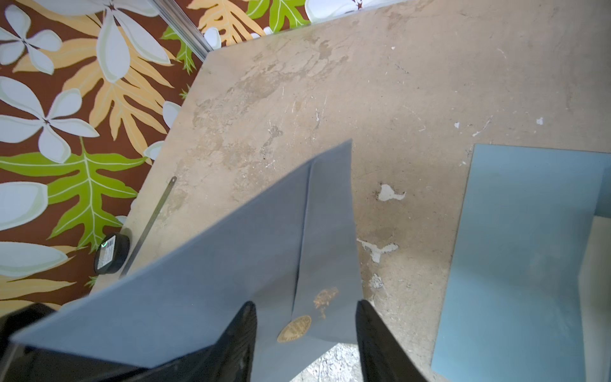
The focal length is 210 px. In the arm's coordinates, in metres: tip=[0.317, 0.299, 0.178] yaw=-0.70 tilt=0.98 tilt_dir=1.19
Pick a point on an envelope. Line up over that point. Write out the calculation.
Envelope: pixel (177, 324)
Spot straight below the gripper: (370, 306)
Error right in the image ~ -0.041 m
Error up in the image ~ -0.004 m
Image right, in the arm's axes = (cos(yaw), sin(yaw)) = (cos(-0.70), sin(-0.70)) = (0.765, -0.644)
Image up, in the arm's axes = (-sin(yaw), cos(yaw)) = (0.644, 0.765)
Move = error right * image right + error up * image up = -0.041 * (0.765, -0.644) + (-0.004) * (0.644, 0.765) = (-0.034, 0.023) m
Goal = tip + move = (0.317, 0.299) + (-0.034, 0.023) = (0.283, 0.322) m
Distance to move = sqrt((-0.034)**2 + 0.023**2) = 0.041 m
Lined up before moving (within 0.02 m)? 0.041 >= 0.02, so no
